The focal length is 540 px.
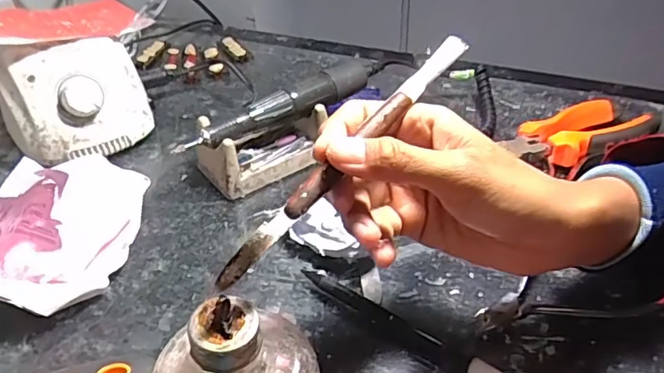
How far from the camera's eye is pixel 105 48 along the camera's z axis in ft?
1.466

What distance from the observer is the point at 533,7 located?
88.6 centimetres

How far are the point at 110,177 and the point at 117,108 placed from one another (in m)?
0.074

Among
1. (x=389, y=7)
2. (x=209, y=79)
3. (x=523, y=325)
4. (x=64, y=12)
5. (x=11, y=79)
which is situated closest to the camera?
(x=523, y=325)

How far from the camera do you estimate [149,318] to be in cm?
31.9

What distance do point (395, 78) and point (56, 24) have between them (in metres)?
0.310

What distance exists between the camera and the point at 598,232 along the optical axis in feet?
0.840

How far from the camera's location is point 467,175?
22.9 centimetres

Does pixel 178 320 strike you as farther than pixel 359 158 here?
Yes

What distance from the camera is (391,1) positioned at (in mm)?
1003

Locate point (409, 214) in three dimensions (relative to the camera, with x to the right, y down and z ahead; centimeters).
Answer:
(3.8, 1.4, 27.0)

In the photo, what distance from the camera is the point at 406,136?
0.855ft

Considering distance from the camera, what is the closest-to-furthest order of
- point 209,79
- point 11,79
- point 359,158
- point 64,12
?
1. point 359,158
2. point 11,79
3. point 64,12
4. point 209,79

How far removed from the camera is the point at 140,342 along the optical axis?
0.305 meters

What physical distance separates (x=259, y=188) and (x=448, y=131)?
19.2 cm

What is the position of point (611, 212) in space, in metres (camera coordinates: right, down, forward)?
(0.132, 0.012, 0.256)

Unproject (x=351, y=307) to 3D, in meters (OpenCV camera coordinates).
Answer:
(0.011, 0.072, 0.320)

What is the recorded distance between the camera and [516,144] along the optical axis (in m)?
0.414

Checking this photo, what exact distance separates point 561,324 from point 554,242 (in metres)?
0.080

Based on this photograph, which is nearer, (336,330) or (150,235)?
(336,330)

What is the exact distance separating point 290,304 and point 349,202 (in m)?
0.112

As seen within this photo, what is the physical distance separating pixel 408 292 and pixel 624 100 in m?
0.313
